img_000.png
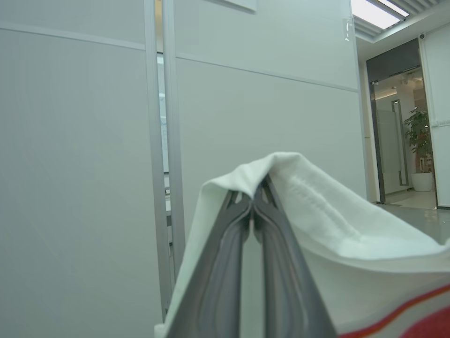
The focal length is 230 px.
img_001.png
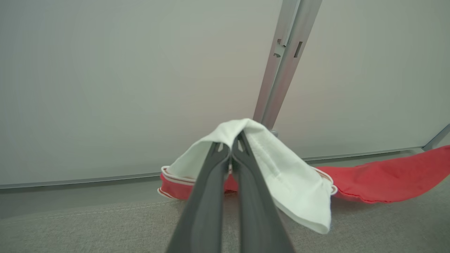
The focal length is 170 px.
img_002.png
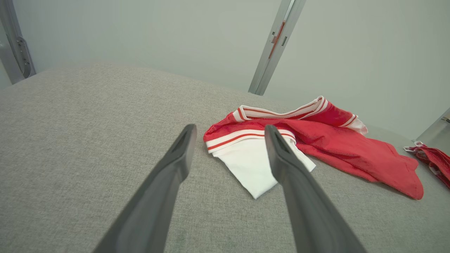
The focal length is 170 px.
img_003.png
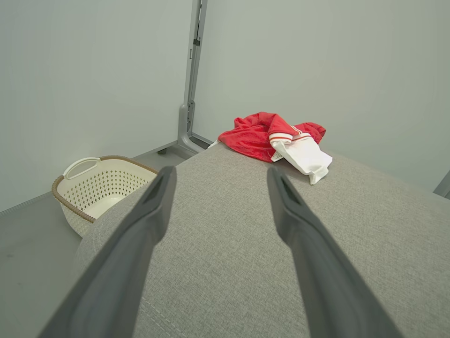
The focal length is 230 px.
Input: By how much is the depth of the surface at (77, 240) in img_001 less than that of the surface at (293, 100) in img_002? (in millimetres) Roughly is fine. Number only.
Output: 633
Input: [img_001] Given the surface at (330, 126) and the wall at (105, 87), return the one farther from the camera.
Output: surface at (330, 126)
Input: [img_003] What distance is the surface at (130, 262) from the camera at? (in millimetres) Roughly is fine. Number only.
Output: 65
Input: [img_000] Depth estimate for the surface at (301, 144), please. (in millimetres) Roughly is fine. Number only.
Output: 946
